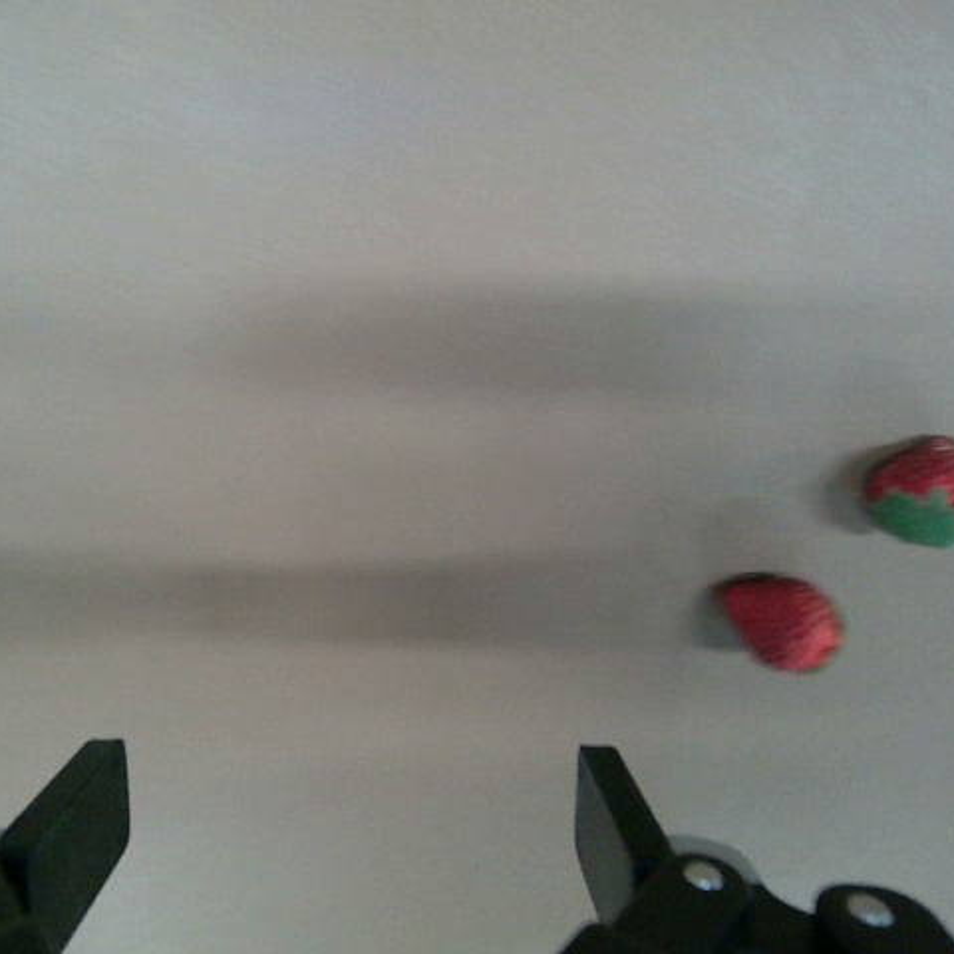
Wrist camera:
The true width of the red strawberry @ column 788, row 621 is 30 millimeters.
